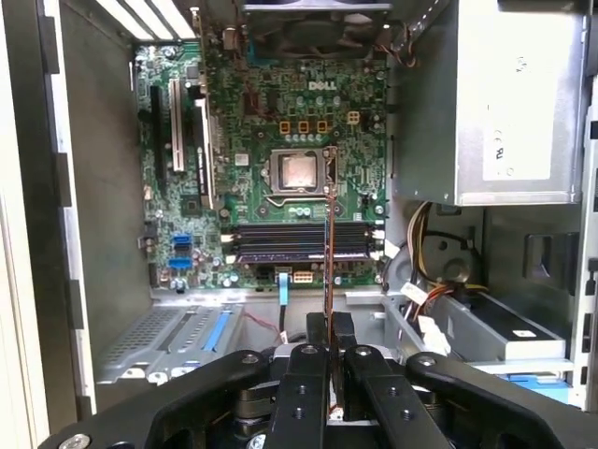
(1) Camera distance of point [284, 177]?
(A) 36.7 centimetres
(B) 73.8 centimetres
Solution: A
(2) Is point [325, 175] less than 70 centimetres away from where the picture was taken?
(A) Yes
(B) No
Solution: A
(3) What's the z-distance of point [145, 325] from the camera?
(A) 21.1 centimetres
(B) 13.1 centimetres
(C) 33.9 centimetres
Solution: C
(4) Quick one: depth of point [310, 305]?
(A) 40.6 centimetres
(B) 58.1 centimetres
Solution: A
